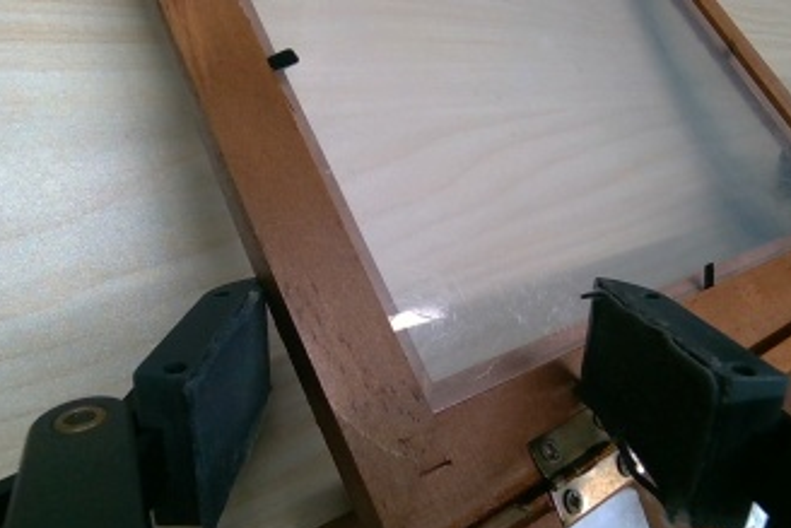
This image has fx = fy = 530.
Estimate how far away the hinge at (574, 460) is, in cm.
9.5
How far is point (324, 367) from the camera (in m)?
0.09
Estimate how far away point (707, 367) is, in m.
0.07
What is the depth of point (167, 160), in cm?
12.7
